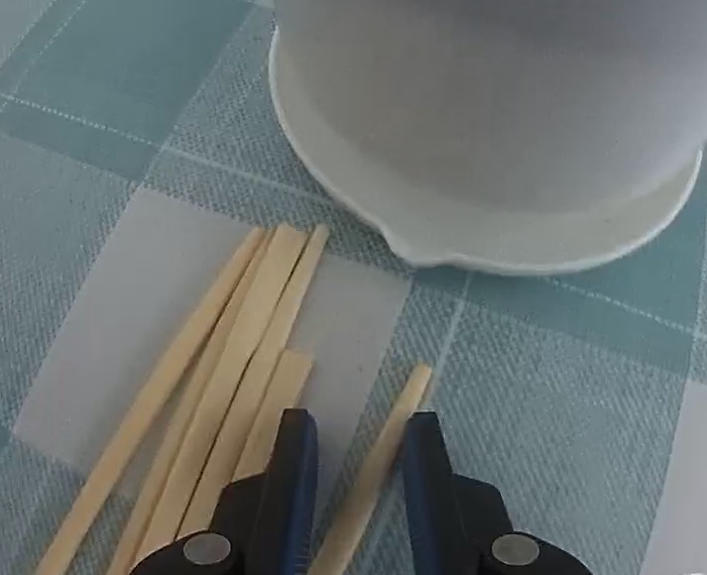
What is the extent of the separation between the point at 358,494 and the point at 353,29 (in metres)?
0.091

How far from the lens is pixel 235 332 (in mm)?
137

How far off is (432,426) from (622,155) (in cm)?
6.2

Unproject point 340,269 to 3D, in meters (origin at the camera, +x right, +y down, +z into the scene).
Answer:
(-0.003, -0.004, 0.144)

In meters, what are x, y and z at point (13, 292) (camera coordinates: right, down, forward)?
(-0.088, 0.002, 0.140)

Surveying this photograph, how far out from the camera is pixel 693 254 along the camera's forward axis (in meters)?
0.146

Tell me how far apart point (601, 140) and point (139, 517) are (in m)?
0.118

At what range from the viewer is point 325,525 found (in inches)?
4.84

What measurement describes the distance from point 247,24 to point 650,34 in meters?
0.137

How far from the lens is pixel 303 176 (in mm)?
153

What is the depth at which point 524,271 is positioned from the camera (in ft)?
0.424

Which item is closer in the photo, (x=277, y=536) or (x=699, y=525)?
(x=277, y=536)

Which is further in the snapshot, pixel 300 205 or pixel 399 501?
pixel 300 205

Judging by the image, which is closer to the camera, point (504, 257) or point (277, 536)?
point (277, 536)

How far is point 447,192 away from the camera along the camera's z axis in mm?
118

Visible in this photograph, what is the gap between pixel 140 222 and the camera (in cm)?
14.8

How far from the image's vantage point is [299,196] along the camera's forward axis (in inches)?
5.97

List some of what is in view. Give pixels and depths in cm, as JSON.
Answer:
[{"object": "white utensil holder", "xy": [522, 9], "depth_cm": 6.9}]
